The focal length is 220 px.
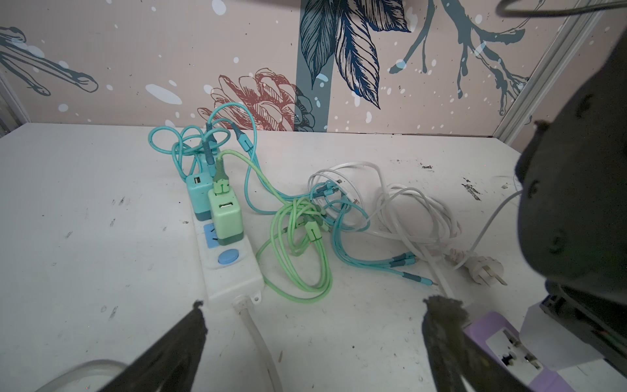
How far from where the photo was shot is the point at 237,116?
1.702 feet

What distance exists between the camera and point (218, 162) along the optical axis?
0.666 feet

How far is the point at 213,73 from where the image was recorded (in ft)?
1.51

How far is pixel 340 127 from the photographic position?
0.59m

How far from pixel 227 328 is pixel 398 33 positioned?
59.7 cm

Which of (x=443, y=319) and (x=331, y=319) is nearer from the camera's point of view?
(x=443, y=319)

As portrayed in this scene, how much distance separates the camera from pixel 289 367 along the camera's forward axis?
19.0 cm

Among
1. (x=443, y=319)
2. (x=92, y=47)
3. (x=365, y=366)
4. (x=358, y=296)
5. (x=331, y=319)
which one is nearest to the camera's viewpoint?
(x=443, y=319)

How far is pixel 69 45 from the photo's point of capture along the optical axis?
390 millimetres

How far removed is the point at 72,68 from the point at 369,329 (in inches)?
25.01

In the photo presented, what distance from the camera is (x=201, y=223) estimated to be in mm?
254

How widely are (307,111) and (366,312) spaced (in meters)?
0.45

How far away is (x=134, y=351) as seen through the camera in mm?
184

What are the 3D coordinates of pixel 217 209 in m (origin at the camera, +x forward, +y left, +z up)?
(0.212, 0.092, -0.017)

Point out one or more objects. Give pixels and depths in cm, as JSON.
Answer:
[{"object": "white power strip", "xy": [231, 271], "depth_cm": 21.4}]

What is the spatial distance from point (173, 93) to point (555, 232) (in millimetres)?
580

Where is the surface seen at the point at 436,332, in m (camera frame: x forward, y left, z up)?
(0.085, -0.048, -0.051)
